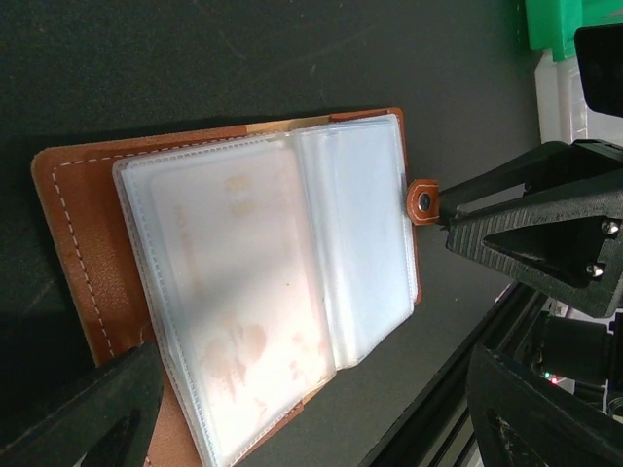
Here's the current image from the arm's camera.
Query: Is the distance from the camera to point 230,298 greater than the distance to point 533,88?
Result: No
Query: Is the distance from the camera to point 380,141 greater than the distance to point 379,402?
Result: No
Query: Is the distance from the camera to point 444,132 greater than the distance to point 380,344?
Result: Yes
